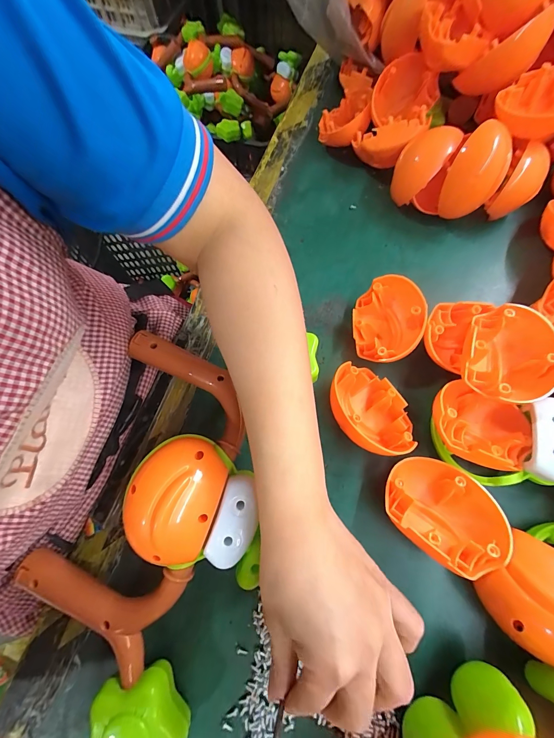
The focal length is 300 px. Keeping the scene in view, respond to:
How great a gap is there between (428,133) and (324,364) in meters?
0.302

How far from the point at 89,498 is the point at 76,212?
9.79 inches

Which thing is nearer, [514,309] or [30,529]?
[30,529]

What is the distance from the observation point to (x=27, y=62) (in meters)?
0.111

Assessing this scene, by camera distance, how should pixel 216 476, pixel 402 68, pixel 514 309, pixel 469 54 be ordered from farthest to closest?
1. pixel 402 68
2. pixel 469 54
3. pixel 514 309
4. pixel 216 476

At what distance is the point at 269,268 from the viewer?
19.6 centimetres

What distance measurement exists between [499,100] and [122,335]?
18.88 inches

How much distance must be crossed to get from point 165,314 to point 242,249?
197 millimetres

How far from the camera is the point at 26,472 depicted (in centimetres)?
20.8

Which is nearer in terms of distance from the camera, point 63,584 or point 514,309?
point 63,584

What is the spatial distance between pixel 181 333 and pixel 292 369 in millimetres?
190

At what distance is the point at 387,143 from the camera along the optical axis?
0.381 m

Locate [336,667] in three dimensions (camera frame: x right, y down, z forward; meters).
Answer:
(0.029, 0.148, 0.149)

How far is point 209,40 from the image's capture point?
0.850 m

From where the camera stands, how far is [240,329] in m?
0.196

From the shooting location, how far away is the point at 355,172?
419 mm

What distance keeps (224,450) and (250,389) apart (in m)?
0.080

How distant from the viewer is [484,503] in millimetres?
250

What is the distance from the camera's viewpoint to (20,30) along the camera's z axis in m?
0.107

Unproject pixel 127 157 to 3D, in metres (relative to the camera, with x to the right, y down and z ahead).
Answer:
(-0.069, -0.098, 0.140)

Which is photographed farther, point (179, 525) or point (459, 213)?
point (459, 213)

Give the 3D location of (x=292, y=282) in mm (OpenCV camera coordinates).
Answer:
(11, -60, 209)

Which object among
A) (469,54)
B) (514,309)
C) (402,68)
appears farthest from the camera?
(402,68)
